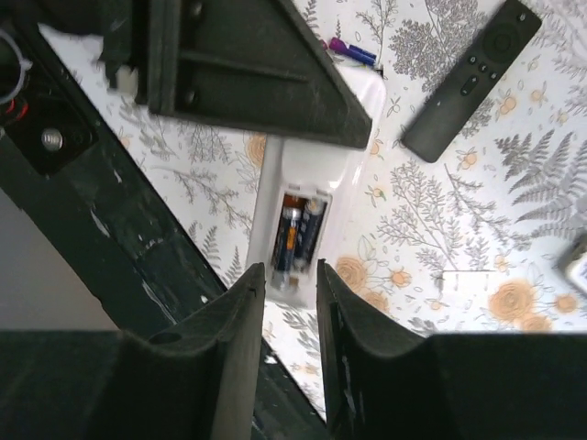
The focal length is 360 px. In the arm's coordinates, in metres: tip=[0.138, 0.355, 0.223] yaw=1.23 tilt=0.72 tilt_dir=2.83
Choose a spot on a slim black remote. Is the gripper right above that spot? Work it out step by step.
Slim black remote: pixel (515, 25)
Going straight down, the gripper lands at: (293, 250)
Offset right in the image ~ 0.185 m
Offset up in the image ~ 0.164 m
Image right, in the arm's axes = (cos(yaw), sin(yaw)) = (cos(1.23), sin(1.23)) = (0.334, 0.942)
Image up, in the arm's axes = (-sin(yaw), cos(yaw)) = (-0.942, 0.334)
Move = offset right * image right + offset up * image up = 0.185 * (0.334, 0.942) + 0.164 * (-0.942, 0.334) = (-0.093, 0.229) m
Goal = tip + move = (0.138, 0.355) + (-0.093, 0.229) = (0.045, 0.584) m
Length of the move = sqrt((-0.093)**2 + 0.229**2) = 0.247 m
Lined up (within 0.02 m)? 0.247 >= 0.02, so no
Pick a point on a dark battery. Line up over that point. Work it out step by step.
Dark battery: pixel (313, 215)
Going straight down, the gripper lands at: (293, 250)
Offset right in the image ~ 0.009 m
Offset up in the image ~ 0.018 m
Image right, in the arm's axes = (cos(yaw), sin(yaw)) = (cos(1.23), sin(1.23)) = (0.334, 0.942)
Image up, in the arm's axes = (-sin(yaw), cos(yaw)) = (-0.942, 0.334)
Move = offset right * image right + offset up * image up = 0.009 * (0.334, 0.942) + 0.018 * (-0.942, 0.334) = (-0.014, 0.014) m
Goal = tip + move = (0.138, 0.355) + (-0.014, 0.014) = (0.124, 0.369) m
Length of the move = sqrt((-0.014)**2 + 0.014**2) = 0.01980 m
Lined up to begin with (within 0.02 m)? 0.01980 < 0.02, so yes
